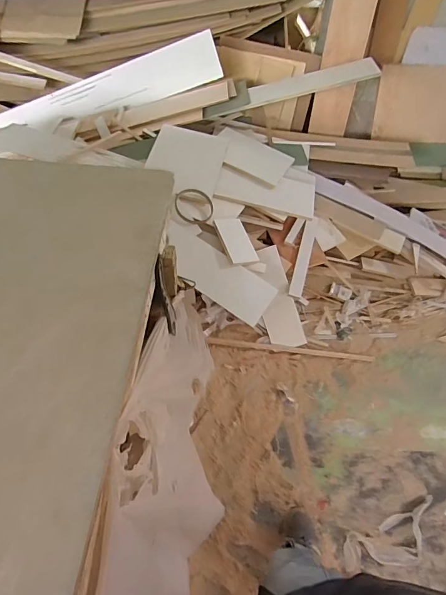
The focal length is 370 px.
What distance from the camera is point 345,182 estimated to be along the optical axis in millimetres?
1882

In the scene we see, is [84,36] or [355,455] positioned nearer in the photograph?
[355,455]

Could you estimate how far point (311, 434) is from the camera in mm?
1402

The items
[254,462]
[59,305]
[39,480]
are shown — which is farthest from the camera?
[254,462]

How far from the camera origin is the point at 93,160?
1.635 metres

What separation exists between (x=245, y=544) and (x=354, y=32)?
87.56 inches

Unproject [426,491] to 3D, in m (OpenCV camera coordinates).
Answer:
(0.715, 0.681, 1.301)

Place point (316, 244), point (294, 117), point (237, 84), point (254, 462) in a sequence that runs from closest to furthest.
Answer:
point (254, 462), point (316, 244), point (237, 84), point (294, 117)

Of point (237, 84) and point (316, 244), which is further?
point (237, 84)

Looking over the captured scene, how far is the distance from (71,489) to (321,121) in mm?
2092

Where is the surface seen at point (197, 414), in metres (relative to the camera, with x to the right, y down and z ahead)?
(-0.097, 0.438, 1.382)

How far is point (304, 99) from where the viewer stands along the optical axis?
6.495 ft

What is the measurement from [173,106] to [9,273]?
1396 mm

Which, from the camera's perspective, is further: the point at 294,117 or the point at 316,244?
the point at 294,117

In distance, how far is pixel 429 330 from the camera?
166.8 cm

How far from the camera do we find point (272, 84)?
196.7cm

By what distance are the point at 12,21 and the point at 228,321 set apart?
1.842 m

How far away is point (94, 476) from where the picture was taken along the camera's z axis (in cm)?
58.9

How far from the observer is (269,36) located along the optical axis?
2364 millimetres

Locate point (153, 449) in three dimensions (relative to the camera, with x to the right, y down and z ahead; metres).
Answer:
(-0.161, 0.352, 0.859)

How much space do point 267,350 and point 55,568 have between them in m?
1.136

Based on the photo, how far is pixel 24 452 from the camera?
1.964ft

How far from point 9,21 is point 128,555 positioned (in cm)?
234.6
